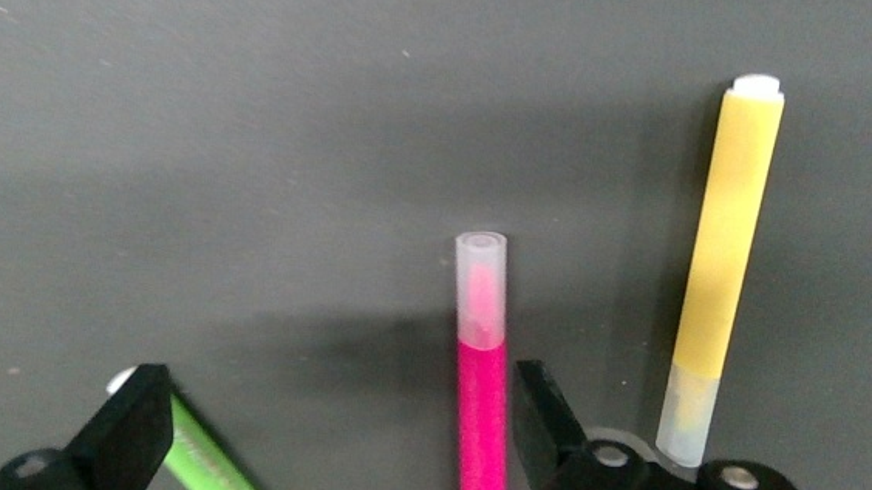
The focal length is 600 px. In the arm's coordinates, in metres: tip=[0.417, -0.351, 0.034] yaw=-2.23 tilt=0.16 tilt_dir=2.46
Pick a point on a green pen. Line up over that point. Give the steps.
Green pen: at (215, 481)
Where the gripper would land: (351, 329)
Offset right in the picture ≈ -0.049 m
Offset up in the picture ≈ -0.053 m
Picture right, in the arm's axes = (cos(yaw), sin(yaw)) = (cos(-2.23), sin(-2.23)) = (-0.612, -0.790)
Picture up, in the arm's axes = (-sin(yaw), cos(yaw)) = (0.790, -0.612)
Move = offset right × picture right + offset up × picture up = -0.049 × (-0.612, -0.790) + (-0.053) × (0.790, -0.612) = (-0.012, 0.071) m
Target = tip + move = (0.417, -0.351) + (-0.012, 0.071) = (0.405, -0.280) m
Distance to move = √((-0.012)² + 0.071²) = 0.072 m
Lined up to begin with (within 0.02 m)? 0.072 ≥ 0.02, so no
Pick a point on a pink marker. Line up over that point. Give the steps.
Pink marker: at (481, 418)
Where the gripper would land: (351, 329)
Offset right in the picture ≈ 0.044 m
Offset up in the picture ≈ -0.031 m
Picture right, in the arm's axes = (cos(yaw), sin(yaw)) = (cos(-2.23), sin(-2.23)) = (-0.612, -0.790)
Picture up, in the arm's axes = (-sin(yaw), cos(yaw)) = (0.790, -0.612)
Move = offset right × picture right + offset up × picture up = 0.044 × (-0.612, -0.790) + (-0.031) × (0.790, -0.612) = (-0.051, -0.016) m
Target = tip + move = (0.417, -0.351) + (-0.051, -0.016) = (0.366, -0.367) m
Distance to move = √((-0.051)² + (-0.016)²) = 0.053 m
Lined up to begin with (within 0.02 m)? 0.053 ≥ 0.02, so no
